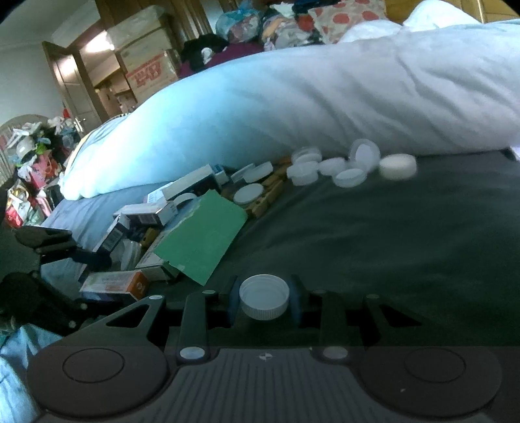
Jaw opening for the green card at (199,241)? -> roughly 5.0 centimeters
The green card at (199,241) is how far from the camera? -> roughly 21.6 centimeters
